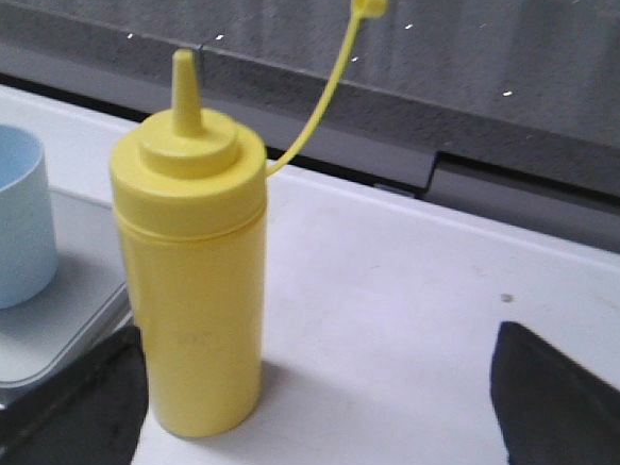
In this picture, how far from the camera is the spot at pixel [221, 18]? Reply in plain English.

Depth: 20.7 inches.

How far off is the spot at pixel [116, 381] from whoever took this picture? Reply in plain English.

I'd estimate 3.9 inches.

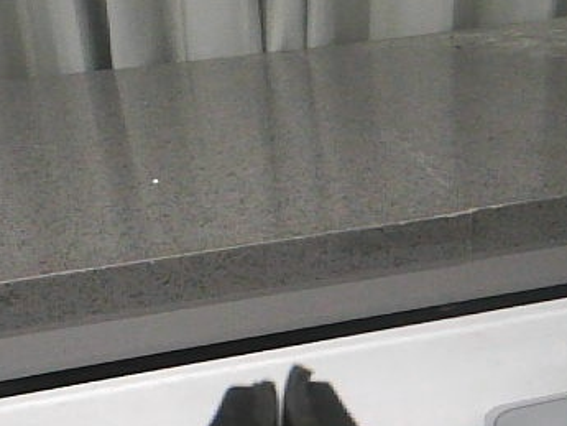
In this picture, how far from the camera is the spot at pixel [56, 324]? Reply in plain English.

Depth: 23.1 inches.

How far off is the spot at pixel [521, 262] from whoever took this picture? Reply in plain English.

I'd estimate 26.0 inches.

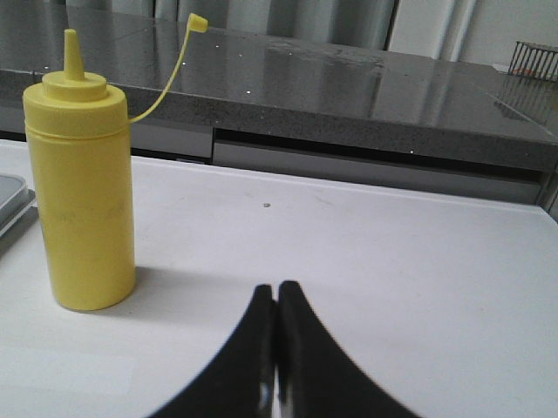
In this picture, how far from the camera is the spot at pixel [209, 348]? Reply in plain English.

Depth: 12.5 inches.

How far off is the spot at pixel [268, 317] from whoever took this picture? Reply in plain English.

I'd estimate 3.6 inches.

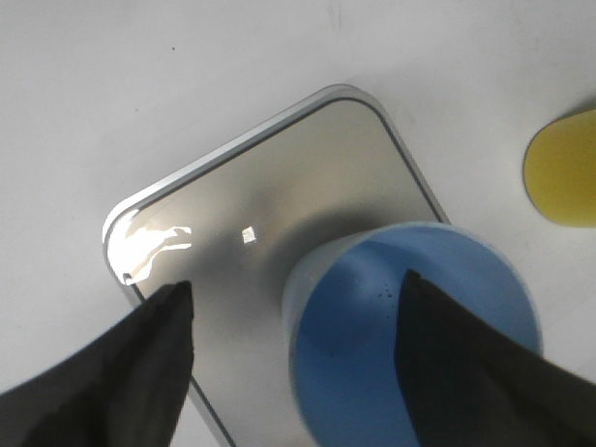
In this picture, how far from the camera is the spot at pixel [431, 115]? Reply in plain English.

Depth: 10.0 inches.

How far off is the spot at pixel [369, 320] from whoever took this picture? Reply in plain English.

I'd estimate 8.4 inches.

